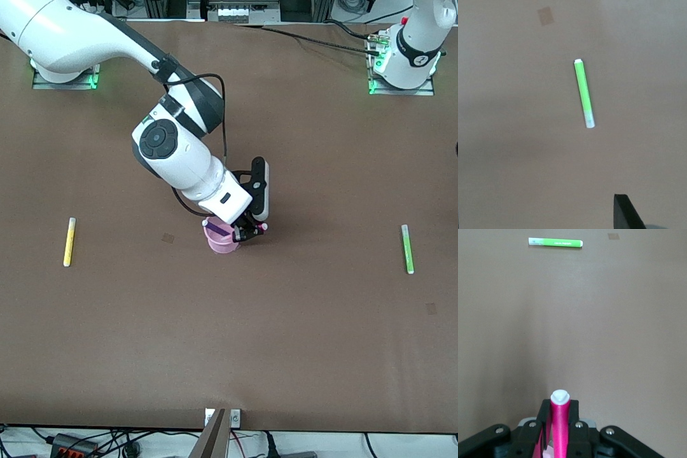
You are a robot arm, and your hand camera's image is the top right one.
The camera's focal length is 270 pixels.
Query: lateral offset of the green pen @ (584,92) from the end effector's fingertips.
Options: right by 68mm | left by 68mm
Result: right by 68mm
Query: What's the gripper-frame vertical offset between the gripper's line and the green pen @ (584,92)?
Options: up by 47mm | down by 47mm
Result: up by 47mm
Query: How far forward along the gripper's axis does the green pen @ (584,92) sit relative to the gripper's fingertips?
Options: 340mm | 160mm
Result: 340mm
